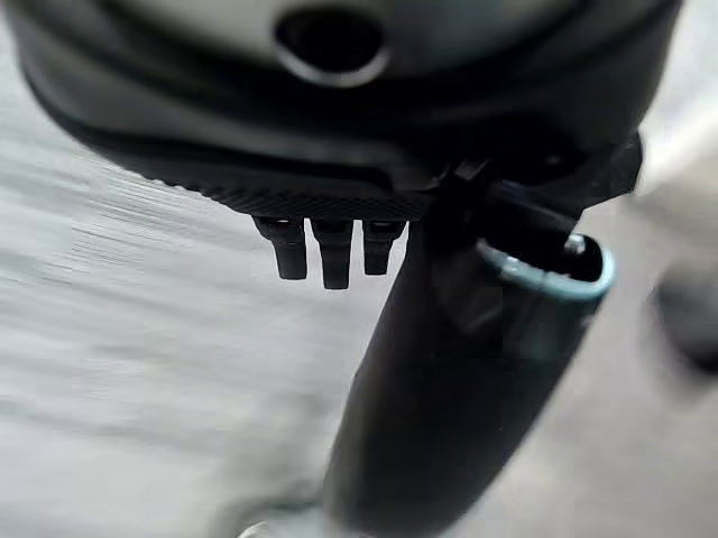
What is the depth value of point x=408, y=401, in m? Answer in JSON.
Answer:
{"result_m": 0.09}
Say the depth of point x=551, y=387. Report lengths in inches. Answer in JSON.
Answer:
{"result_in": 3}
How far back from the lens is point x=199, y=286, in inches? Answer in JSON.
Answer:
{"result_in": 22}
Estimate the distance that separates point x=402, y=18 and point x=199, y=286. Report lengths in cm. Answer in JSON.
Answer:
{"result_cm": 60}
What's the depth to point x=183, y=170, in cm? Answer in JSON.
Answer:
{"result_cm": 7}
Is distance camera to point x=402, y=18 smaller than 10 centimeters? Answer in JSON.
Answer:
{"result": true}
